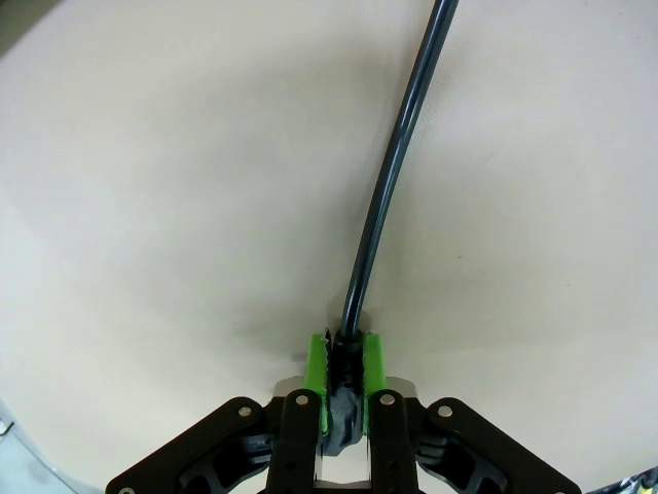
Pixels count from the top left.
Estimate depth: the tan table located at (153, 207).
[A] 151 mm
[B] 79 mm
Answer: A
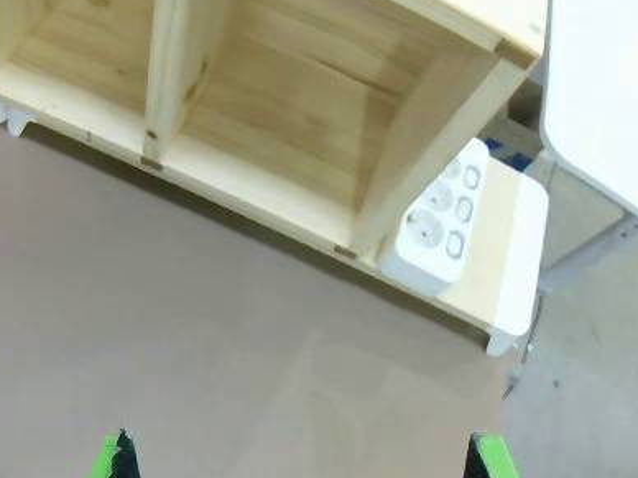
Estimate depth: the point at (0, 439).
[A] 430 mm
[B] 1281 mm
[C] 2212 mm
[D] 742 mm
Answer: A
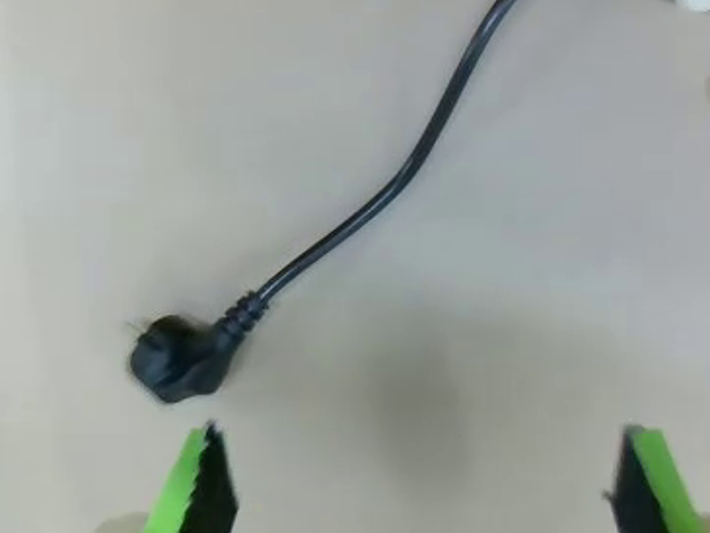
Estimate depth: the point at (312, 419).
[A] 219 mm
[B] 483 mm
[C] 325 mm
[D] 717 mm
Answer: C
